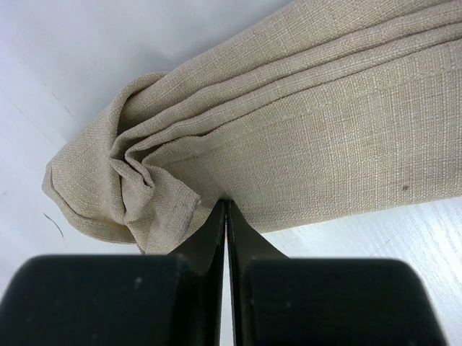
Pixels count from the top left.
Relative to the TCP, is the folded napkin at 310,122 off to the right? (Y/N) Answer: Y.
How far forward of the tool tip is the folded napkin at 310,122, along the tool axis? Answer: 9 mm.
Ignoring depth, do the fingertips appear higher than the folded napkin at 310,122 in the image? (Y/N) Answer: N.
